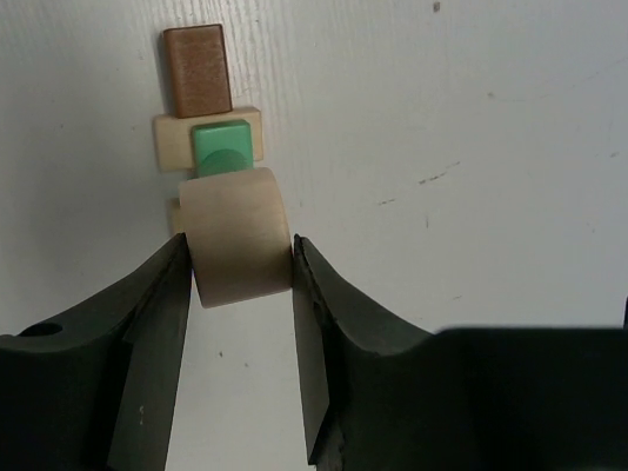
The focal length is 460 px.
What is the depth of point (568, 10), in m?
0.305
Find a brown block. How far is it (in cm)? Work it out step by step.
Position in the image: (198, 70)
Edges: (191, 27), (202, 115)
Apparent size = √((202 − 191)² + (115 − 27)²) = 89 px
Real size ≈ 4.4 cm
Distance from the camera = focal length × real size ÷ apparent size = 460 × 4.4 ÷ 89 = 22.7 cm
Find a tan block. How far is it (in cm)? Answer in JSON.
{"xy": [169, 137], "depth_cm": 25.3}
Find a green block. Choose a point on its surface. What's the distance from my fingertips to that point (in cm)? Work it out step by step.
Where the fingertips would meet: pixel (243, 247), depth ≈ 14.9 cm
Green block: pixel (219, 140), depth ≈ 24.6 cm
Ahead = object depth − fingertip depth = 24.6 − 14.9 = 9.7 cm
Right of the fingertips ≈ -1.7 cm
Down from the fingertips ≈ -4.6 cm
Straight-line distance = √(ahead² + right² + down²) = √(9.7² + (-1.7)² + (-4.6)²) = 10.9 cm
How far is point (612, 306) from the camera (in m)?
0.409
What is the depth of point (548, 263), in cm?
37.3
